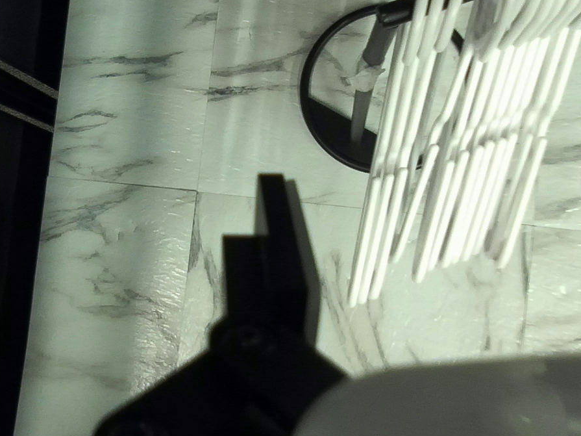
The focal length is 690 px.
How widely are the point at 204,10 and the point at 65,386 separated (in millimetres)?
395

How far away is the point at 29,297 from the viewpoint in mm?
713

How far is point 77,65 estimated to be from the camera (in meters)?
0.704

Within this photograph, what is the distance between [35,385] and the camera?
2.235ft

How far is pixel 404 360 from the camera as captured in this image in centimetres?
66.5

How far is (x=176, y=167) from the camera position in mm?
690

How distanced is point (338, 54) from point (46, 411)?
1.469 feet

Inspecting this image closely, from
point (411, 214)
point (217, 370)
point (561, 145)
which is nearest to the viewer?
point (217, 370)

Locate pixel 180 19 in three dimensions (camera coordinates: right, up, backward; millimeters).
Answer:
(-109, 198, -701)

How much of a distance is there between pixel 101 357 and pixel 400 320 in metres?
0.286

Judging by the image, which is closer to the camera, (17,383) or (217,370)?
(217,370)

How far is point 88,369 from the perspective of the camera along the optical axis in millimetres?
680

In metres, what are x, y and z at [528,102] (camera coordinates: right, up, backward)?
(0.129, 0.063, -0.410)

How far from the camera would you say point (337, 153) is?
0.676m

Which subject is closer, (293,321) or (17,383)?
(293,321)

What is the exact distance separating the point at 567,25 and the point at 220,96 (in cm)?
39.6

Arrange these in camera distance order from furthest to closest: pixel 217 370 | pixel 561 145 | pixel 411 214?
pixel 561 145 → pixel 411 214 → pixel 217 370

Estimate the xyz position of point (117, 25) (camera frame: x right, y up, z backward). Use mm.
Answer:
(-175, 195, -705)

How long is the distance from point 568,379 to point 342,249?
589mm

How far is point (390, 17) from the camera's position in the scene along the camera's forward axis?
33.7cm

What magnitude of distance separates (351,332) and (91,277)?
256 mm

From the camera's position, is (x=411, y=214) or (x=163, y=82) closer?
(x=411, y=214)

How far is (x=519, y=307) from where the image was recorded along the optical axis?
0.661m
